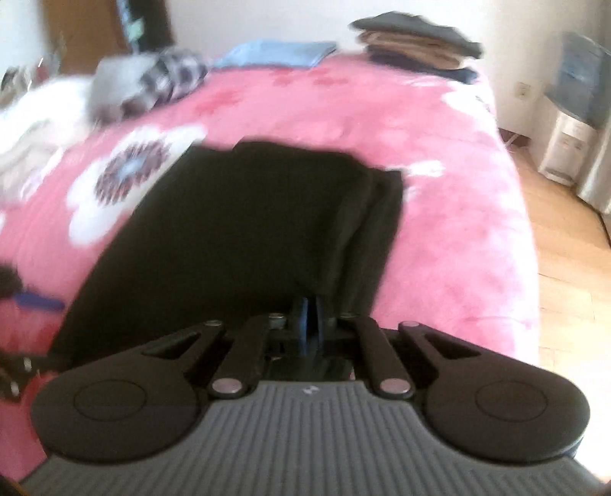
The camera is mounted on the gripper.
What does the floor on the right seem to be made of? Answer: The floor seems to be made of wood or a wood-look material.
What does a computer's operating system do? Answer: It manages the computer's hardware and lets other programs run on it.
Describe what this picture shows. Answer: A black gripper in the foreground faces a dark piece of cloth spread on a pink floral bed, with a stack of folded clothes at the far end and a wooden floor to the right.
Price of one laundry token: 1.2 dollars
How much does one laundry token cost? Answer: One laundry token costs 1.2 dollars.
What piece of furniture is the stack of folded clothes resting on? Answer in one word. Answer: Bed
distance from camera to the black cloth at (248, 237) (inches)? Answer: 8.3 in
